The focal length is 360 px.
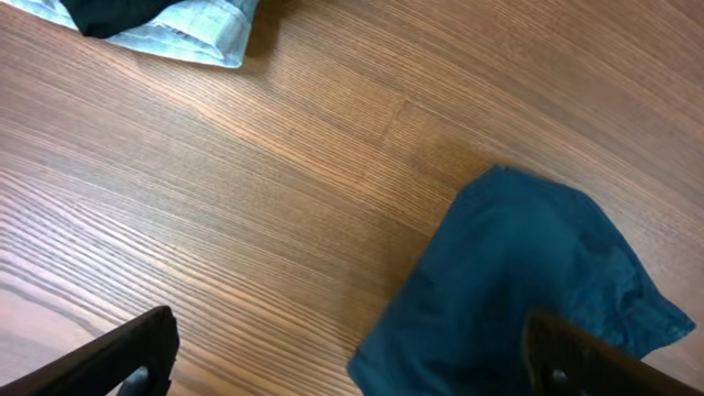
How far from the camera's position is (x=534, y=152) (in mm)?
341

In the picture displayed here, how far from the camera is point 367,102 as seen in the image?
1.059ft

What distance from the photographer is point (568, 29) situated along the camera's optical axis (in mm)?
321

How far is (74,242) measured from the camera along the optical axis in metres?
0.331

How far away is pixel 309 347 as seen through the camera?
366mm

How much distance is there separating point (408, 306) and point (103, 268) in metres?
0.295

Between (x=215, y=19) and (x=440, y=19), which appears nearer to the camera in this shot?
(x=215, y=19)

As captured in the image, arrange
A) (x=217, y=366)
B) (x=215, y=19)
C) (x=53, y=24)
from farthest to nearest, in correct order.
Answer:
(x=217, y=366)
(x=53, y=24)
(x=215, y=19)

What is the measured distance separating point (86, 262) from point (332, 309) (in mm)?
239

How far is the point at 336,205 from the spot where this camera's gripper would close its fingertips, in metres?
0.246

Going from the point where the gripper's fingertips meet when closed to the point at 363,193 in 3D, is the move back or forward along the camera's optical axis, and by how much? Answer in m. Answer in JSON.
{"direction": "forward", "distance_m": 0.243}

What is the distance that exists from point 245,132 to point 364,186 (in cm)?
11.9

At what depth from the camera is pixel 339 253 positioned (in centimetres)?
34.8

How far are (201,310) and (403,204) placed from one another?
8.81 inches

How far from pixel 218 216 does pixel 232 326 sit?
0.113m

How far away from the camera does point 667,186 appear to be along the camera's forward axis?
0.356 m

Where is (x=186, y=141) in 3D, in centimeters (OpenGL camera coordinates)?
(-14.9, 5.2, -31.9)

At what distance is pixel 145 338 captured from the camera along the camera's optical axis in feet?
0.264

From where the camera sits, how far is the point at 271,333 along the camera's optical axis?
1.181ft

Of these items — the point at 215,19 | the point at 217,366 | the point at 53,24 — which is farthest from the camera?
the point at 217,366

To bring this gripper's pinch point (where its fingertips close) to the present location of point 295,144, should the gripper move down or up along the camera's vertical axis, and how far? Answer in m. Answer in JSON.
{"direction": "up", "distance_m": 0.083}

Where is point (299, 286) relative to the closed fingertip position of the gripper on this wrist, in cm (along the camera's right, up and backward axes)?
(-5.1, -5.2, -25.7)

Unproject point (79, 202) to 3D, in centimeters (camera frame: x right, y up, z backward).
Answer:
(-25.0, -0.3, -32.4)

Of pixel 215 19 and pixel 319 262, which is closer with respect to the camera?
pixel 215 19

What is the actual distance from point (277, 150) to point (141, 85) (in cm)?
12.9

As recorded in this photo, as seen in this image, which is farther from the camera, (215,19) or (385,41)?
(385,41)

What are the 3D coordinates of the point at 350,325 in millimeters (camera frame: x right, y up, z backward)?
(-3, -128, -363)
